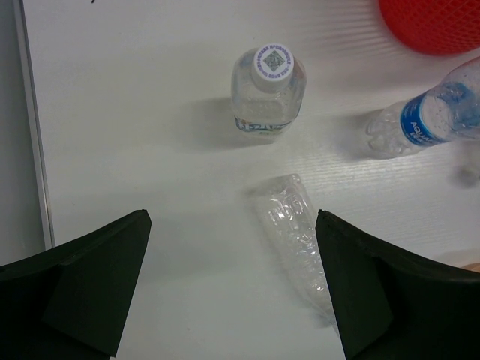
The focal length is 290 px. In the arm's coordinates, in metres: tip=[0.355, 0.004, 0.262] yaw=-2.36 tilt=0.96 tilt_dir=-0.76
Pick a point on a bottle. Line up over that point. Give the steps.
Bottle: pixel (268, 79)
Going straight down, the gripper lands at: (245, 209)
Gap right in the image ≈ 0.024 m
Gap up in the image ≈ 0.095 m
Image right, in the arm's axes = (cos(yaw), sin(yaw)) = (cos(-2.36), sin(-2.36)) = (-0.710, -0.704)
Image up, in the arm's axes = (-sin(yaw), cos(yaw)) = (0.704, -0.710)
Move = gap right × image right + gap up × image up = 0.024 × (-0.710, -0.704) + 0.095 × (0.704, -0.710) = (0.050, -0.084) m
New position = tip + move = (0.355, 0.004) + (0.050, -0.084) = (0.405, -0.080) m
Distance to move = √(0.050² + (-0.084)²) = 0.098 m
Lined up before moving (within 0.02 m)? 0.098 ≥ 0.02, so no
